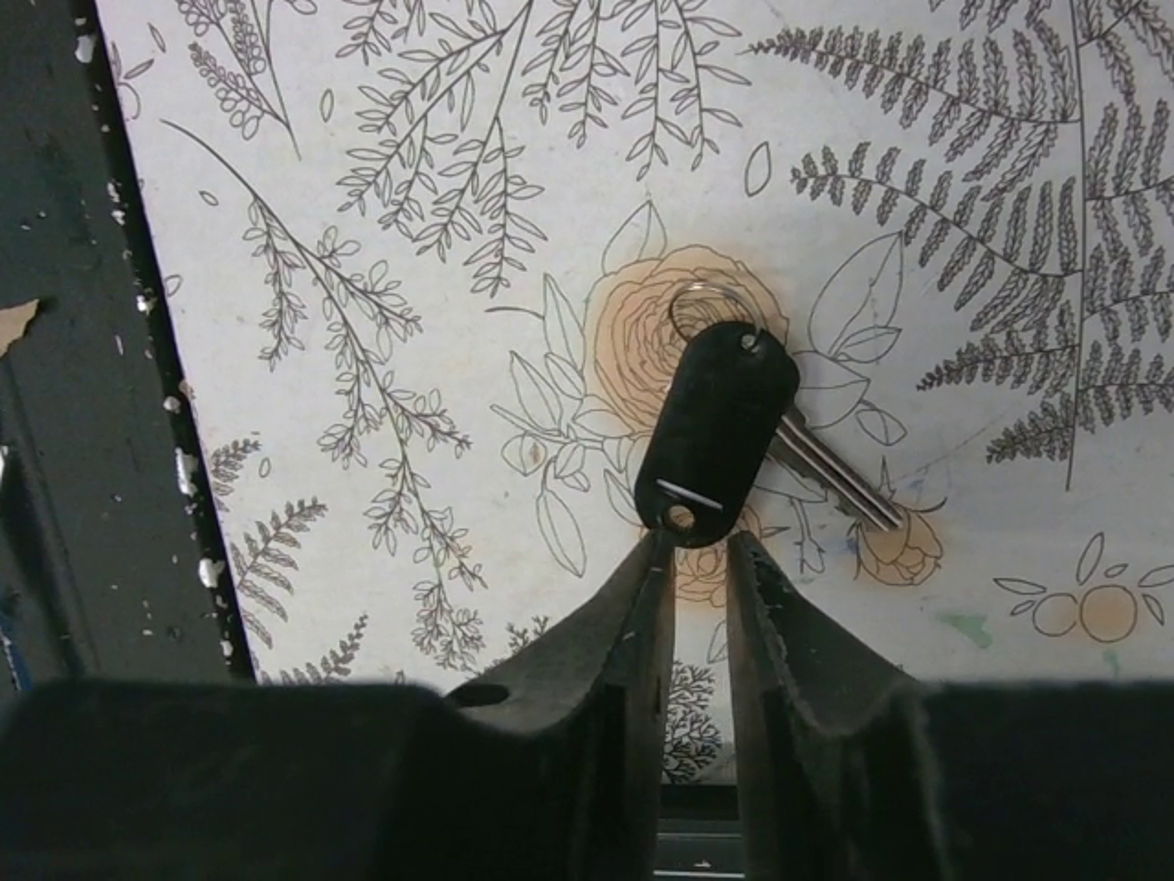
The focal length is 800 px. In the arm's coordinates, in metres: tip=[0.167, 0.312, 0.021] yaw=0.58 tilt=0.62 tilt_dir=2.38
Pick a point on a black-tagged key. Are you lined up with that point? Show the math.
Black-tagged key: pixel (736, 377)
Going straight down, the gripper lands at: (702, 537)
Offset right in the picture ≈ 0.006 m
Offset up in the picture ≈ 0.032 m
Picture right, in the arm's axes = (cos(yaw), sin(yaw)) = (cos(0.58), sin(0.58)) = (0.836, 0.548)
Picture up, in the arm's axes = (-sin(yaw), cos(yaw)) = (-0.548, 0.836)
Move = offset right * picture right + offset up * picture up = 0.006 * (0.836, 0.548) + 0.032 * (-0.548, 0.836) = (-0.013, 0.030) m
Goal = tip + move = (0.167, 0.312) + (-0.013, 0.030) = (0.154, 0.342) m
Distance to move = sqrt((-0.013)^2 + 0.030^2) = 0.033 m
Lined up (within 0.02 m)? 0.033 >= 0.02, so no
